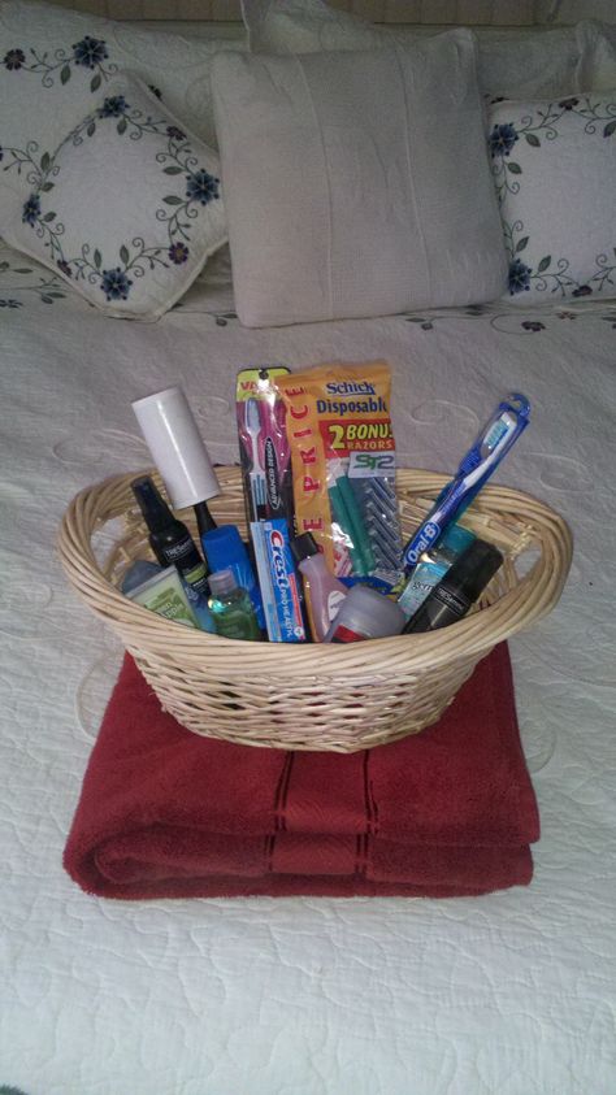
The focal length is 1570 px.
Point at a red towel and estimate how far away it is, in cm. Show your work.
Location: (306, 808)
Endpoints: (76, 816), (532, 800)
Apparent span = √((532 - 76)² + (816 - 800)²) = 456 px
Physical span ≈ 36.5 cm
Depth = focal length · physical span / apparent span = 1570 · 36.5 / 456 = 125.7 cm
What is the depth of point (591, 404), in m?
2.097
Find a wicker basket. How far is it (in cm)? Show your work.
Location: (316, 670)
Endpoints: (113, 628), (554, 604)
Apparent span = √((554 - 113)² + (628 - 604)²) = 442 px
Physical span ≈ 35.2 cm
Depth = focal length · physical span / apparent span = 1570 · 35.2 / 442 = 125.0 cm
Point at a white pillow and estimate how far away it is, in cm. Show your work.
Location: (358, 181)
Endpoints: (215, 100), (506, 266)
Apparent span = √((506 - 215)² + (266 - 100)²) = 335 px
Physical span ≈ 49.1 cm
Depth = focal length · physical span / apparent span = 1570 · 49.1 / 335 = 230.1 cm
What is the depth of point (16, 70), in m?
2.457
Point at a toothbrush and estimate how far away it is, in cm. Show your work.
Location: (471, 474)
Endpoints: (404, 569), (525, 398)
Apparent span = √((525 - 404)² + (569 - 398)²) = 209 px
Physical span ≈ 18.7 cm
Depth = focal length · physical span / apparent span = 1570 · 18.7 / 209 = 140.5 cm
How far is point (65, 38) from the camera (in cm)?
248.3
